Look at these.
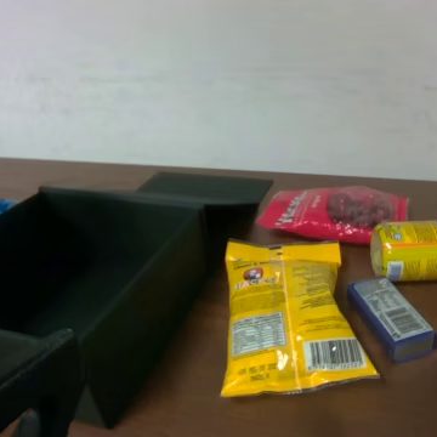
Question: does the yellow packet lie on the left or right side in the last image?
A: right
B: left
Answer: A

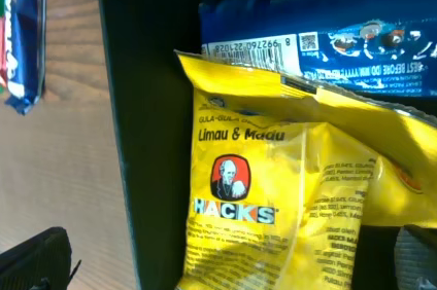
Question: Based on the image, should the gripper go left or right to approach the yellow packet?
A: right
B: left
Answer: A

